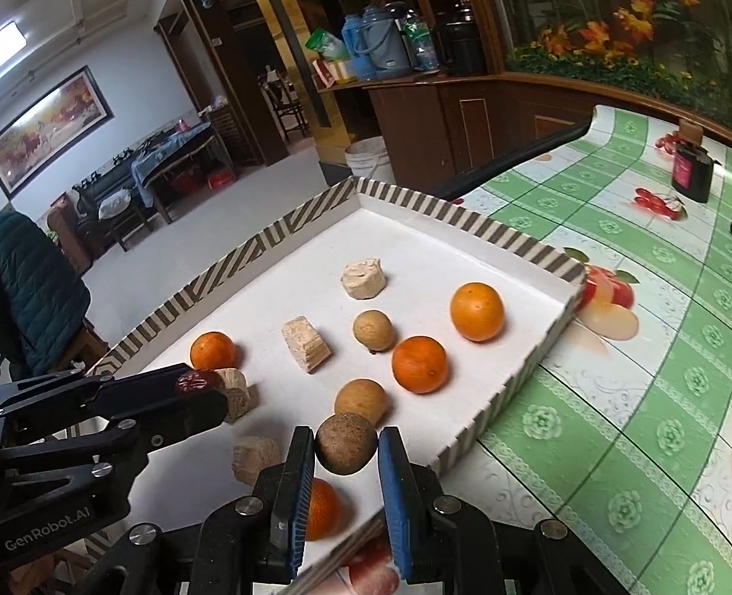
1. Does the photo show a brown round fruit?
yep
